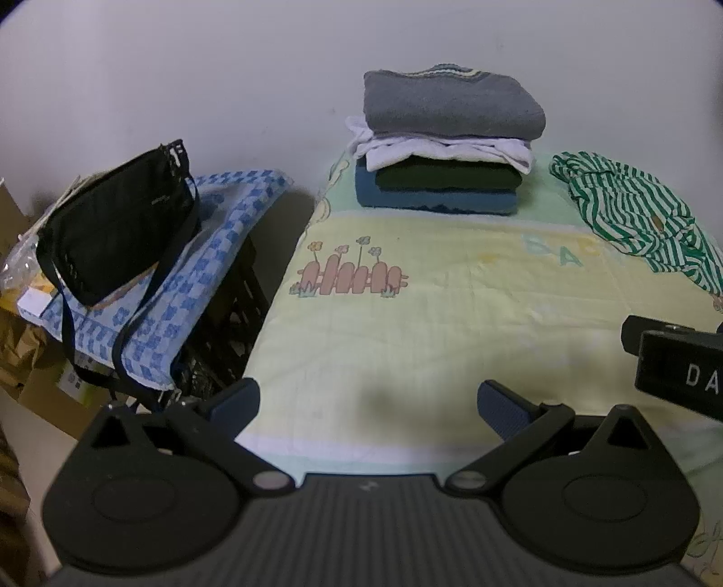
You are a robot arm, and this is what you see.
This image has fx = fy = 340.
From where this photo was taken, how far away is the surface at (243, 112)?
Roughly 56.3 cm.
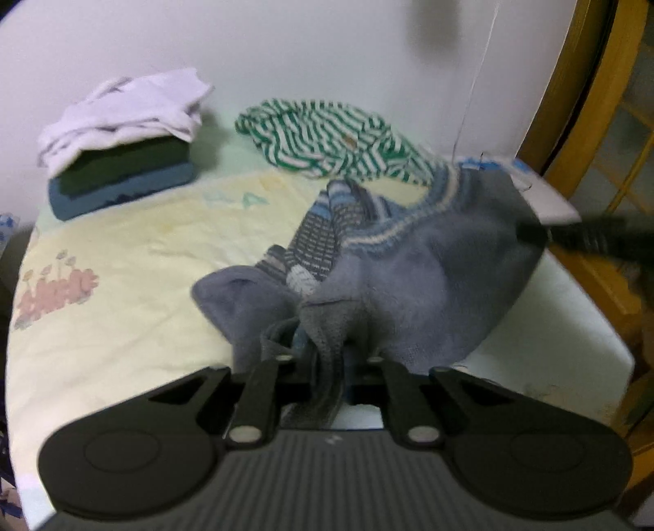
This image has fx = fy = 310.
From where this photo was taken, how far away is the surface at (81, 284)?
Roughly 24.8 cm.
